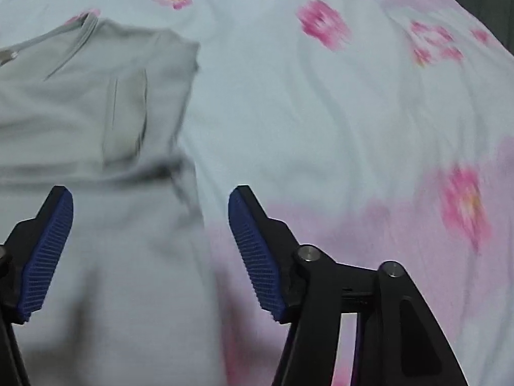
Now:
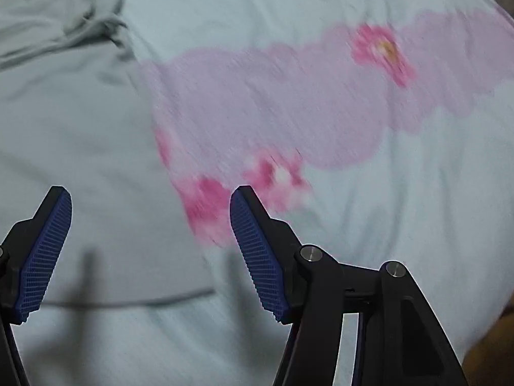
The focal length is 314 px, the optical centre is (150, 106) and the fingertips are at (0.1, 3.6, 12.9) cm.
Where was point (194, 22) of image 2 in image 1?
[278, 157]
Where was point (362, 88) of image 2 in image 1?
[446, 270]
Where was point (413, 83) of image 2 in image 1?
[486, 247]
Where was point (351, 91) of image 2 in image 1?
[435, 274]
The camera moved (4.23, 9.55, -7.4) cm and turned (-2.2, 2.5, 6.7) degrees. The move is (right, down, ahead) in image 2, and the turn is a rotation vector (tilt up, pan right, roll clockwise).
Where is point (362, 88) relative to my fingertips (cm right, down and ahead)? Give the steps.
Same point in image 1: (446, 270)
Lens distortion: too large to triangulate
Depth: about 20.3 cm
Right of the camera: about 16.5 cm
Down from the camera: about -1.4 cm
From the fingertips = (right, down, depth) - fingertips = (16.5, -1.4, 20.3) - (0.1, 3.6, 12.9) = (16.4, -5.0, 7.4) cm
Would closing now pinch that exact spot? no
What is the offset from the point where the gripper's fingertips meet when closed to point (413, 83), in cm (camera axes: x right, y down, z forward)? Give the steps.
Same point in image 1: (486, 247)
Lens distortion: too large to triangulate
Depth: about 20.1 cm
Right of the camera: about 22.9 cm
Down from the camera: about -2.0 cm
From the fingertips = (right, down, depth) - fingertips = (22.9, -2.0, 20.1) - (0.1, 3.6, 12.9) = (22.8, -5.6, 7.2) cm
Would closing now pinch that exact spot? no
